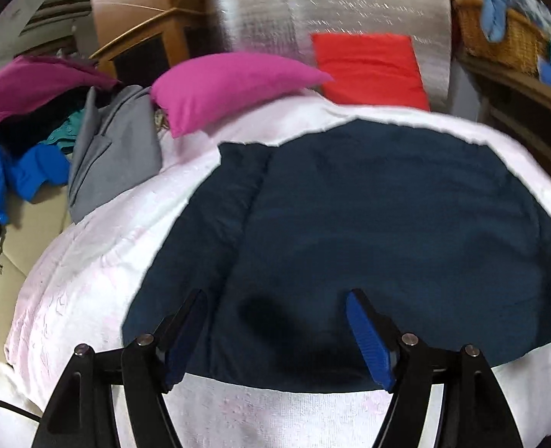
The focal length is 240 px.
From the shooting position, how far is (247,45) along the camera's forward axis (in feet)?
2.48

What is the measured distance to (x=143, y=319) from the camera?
0.461 feet

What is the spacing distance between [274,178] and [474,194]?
223 millimetres

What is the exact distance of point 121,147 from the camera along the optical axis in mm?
457

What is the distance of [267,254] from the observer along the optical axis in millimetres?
167

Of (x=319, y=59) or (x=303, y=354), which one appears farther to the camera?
(x=319, y=59)

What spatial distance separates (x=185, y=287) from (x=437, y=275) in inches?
6.83

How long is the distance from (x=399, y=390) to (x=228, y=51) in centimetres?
108.4

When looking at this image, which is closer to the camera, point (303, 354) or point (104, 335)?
point (303, 354)

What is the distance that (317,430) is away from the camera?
0.390ft

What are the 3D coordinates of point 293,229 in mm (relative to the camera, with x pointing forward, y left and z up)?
(179, -14, -5)

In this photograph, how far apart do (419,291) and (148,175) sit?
1.755ft

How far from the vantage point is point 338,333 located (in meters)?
0.12

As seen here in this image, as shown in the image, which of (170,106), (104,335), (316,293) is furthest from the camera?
(170,106)

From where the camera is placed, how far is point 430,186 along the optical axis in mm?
187

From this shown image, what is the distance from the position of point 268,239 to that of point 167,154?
48.4 cm

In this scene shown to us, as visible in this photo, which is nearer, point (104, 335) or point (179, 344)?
point (179, 344)

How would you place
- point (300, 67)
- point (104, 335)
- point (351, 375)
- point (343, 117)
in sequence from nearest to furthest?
1. point (351, 375)
2. point (104, 335)
3. point (300, 67)
4. point (343, 117)

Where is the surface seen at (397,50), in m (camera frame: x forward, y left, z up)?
(0.611, -0.455, 0.650)

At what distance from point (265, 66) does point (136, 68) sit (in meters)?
0.62

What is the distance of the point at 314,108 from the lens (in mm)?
527

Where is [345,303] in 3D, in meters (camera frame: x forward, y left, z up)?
(0.129, -0.041, -0.047)

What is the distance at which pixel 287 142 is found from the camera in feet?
1.02
